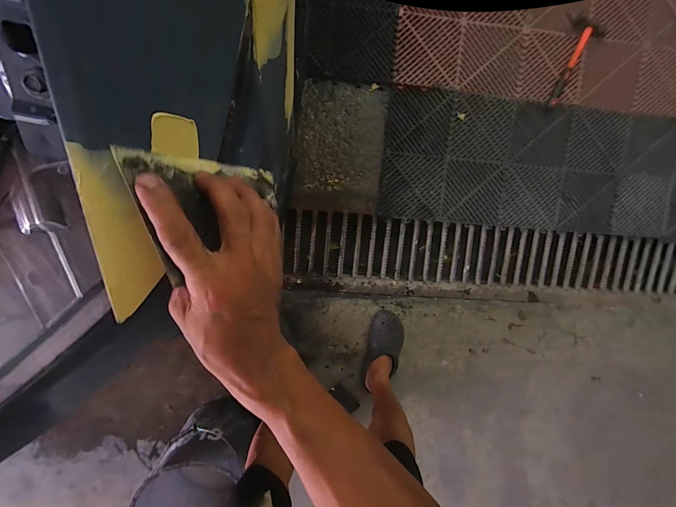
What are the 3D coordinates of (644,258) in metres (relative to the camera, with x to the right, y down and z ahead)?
(1.154, 0.018, 1.180)

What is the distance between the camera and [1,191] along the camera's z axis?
0.244m

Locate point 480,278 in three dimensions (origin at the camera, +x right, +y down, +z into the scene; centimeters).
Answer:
(49.4, 8.7, 108.8)

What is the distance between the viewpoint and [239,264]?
0.738 feet

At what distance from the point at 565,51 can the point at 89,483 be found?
2.113 m

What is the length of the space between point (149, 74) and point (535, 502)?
164.5cm

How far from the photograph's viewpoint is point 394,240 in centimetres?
104.0

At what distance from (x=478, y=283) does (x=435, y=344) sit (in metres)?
0.259

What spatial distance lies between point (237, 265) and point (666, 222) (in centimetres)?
157.0

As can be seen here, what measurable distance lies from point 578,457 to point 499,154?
1.148 metres

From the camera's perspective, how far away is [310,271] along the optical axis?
1.033 meters

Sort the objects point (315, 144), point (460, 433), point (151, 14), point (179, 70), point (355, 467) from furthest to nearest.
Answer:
point (460, 433) > point (315, 144) > point (355, 467) > point (179, 70) > point (151, 14)

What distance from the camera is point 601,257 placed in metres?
1.136

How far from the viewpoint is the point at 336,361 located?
104.7 centimetres

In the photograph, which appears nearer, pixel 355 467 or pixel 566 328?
pixel 355 467

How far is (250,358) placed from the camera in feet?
0.804

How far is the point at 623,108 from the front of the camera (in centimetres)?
107.3

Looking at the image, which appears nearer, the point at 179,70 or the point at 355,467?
the point at 179,70

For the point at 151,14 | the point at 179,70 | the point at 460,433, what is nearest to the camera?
the point at 151,14

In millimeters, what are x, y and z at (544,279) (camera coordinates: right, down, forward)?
(733, 92, 1113)

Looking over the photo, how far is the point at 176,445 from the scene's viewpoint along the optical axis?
86.2 cm

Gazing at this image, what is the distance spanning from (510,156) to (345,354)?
855mm

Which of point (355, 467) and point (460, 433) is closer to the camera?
point (355, 467)
